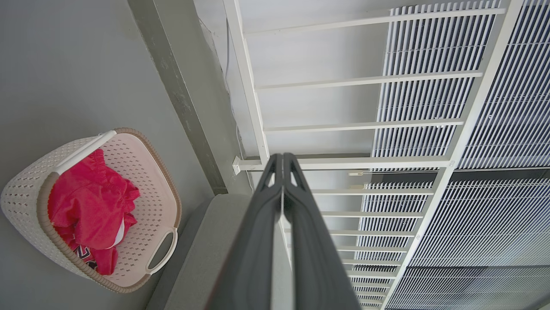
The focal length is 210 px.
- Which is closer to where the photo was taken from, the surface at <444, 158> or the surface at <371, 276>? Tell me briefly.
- The surface at <444, 158> is in front.
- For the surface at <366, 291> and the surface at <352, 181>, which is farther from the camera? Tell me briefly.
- The surface at <366, 291> is further away.
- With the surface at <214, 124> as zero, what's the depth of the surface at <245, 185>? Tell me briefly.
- The gap is 13.6in.
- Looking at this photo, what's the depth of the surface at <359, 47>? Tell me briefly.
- Roughly 35.3in from the viewpoint.
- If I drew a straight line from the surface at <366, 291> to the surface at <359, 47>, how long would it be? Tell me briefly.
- ~71.6in
